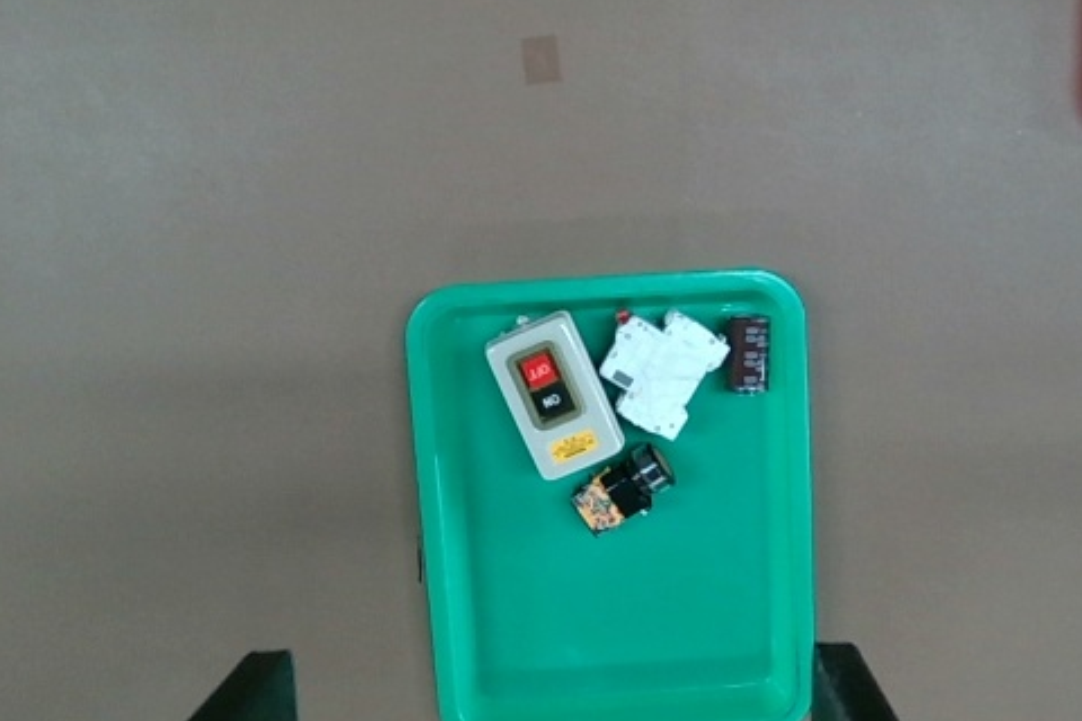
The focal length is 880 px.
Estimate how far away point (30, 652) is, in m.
0.629
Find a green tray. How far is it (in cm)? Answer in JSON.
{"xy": [659, 629], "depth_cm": 63.2}
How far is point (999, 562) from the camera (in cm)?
63.1
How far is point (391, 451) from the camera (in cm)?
61.1
